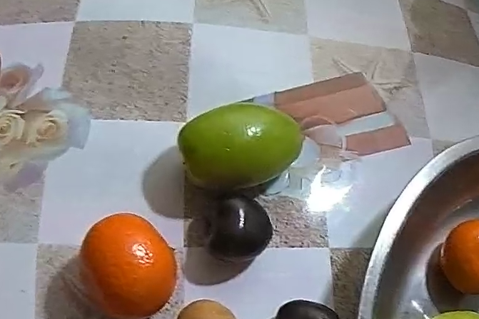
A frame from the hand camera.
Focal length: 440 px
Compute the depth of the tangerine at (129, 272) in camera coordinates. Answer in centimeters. About 14.3 cm.
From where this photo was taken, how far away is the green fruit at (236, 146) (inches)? That's 6.8 in.
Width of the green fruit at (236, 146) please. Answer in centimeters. Probably around 3.6 cm.
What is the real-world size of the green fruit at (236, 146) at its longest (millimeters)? close to 52 mm
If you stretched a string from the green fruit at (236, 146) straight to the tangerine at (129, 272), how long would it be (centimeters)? Looks like 6.5 cm.
